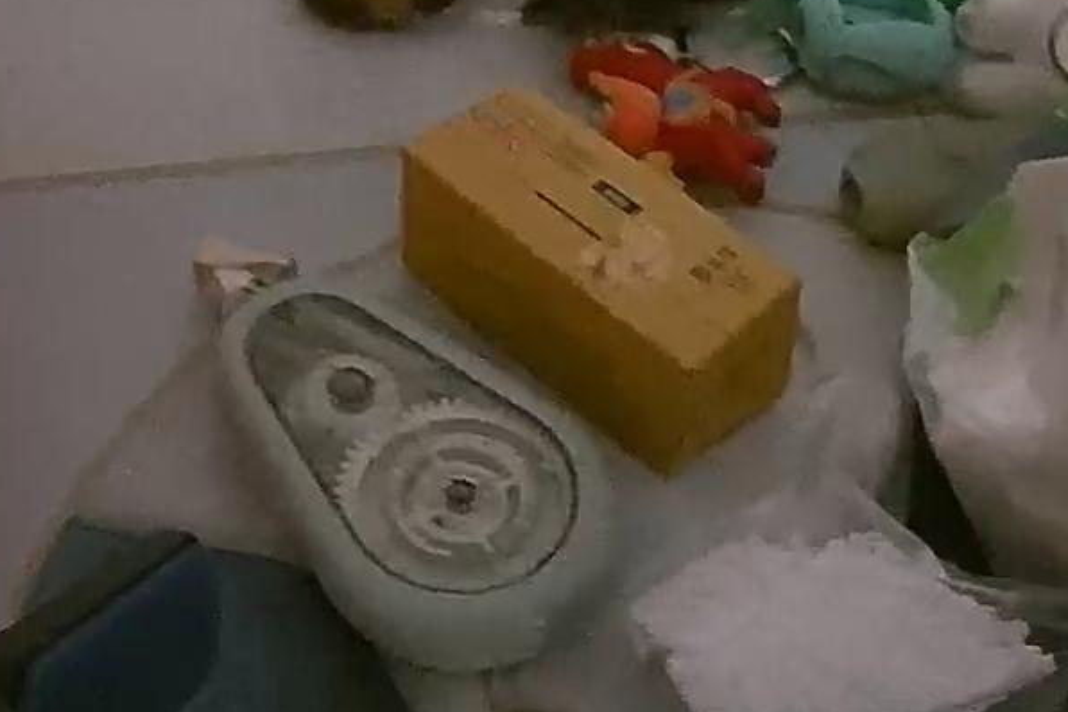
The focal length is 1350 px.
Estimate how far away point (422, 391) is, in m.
0.225
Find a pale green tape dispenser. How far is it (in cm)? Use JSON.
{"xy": [427, 472], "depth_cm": 21.4}
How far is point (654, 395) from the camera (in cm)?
22.2
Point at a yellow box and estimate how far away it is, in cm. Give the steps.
Location: (597, 275)
Edge pixels: (418, 136), (769, 408)
Size in the image = sqrt((769 - 418)^2 + (408 - 136)^2) = 444 px
Physical size: about 8.0 cm
Depth = focal length * physical size / size in the image = 1350 * 8.0 / 444 = 24.3 cm
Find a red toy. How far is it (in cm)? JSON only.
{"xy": [687, 113], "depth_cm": 27.7}
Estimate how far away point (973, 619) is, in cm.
19.3
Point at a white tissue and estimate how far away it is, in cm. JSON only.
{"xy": [839, 669], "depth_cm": 18.6}
